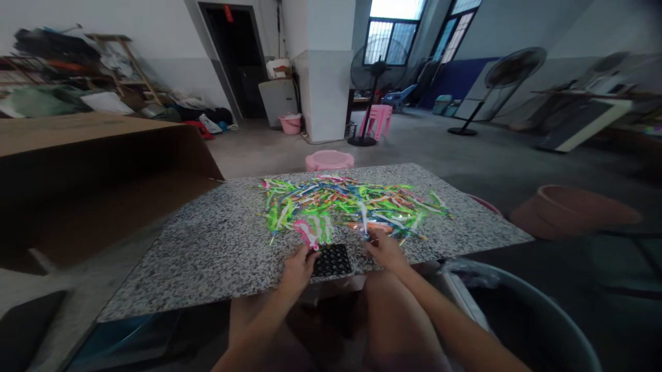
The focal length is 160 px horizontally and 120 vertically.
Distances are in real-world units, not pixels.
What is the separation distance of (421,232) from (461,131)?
370.1 centimetres

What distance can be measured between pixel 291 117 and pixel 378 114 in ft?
4.282

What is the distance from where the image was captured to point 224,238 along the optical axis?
501mm

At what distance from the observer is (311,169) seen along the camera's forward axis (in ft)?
3.514

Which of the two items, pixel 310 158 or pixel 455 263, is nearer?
pixel 455 263

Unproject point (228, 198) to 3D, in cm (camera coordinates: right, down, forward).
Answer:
(-38.8, 5.3, 66.9)

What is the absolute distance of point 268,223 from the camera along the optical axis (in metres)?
0.536

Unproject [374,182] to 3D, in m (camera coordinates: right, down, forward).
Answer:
(0.240, -0.040, 0.768)

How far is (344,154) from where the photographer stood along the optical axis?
1129mm

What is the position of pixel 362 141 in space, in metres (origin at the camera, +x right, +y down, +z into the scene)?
(0.573, -0.923, 2.439)

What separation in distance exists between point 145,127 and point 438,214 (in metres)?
1.036

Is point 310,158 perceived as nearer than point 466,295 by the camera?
No

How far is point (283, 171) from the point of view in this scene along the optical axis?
1716 millimetres

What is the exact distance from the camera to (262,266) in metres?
0.426

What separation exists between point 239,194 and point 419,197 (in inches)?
29.12

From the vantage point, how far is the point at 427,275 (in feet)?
2.038

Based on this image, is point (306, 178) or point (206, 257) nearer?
point (206, 257)

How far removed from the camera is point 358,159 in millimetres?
2065

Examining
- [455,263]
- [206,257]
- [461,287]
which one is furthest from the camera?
[455,263]

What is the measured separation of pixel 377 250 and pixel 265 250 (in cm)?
30.4

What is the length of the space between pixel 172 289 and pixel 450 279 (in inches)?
29.75

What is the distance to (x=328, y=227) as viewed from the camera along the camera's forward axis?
0.408m

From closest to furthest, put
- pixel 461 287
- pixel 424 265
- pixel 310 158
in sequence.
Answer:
pixel 461 287 < pixel 424 265 < pixel 310 158
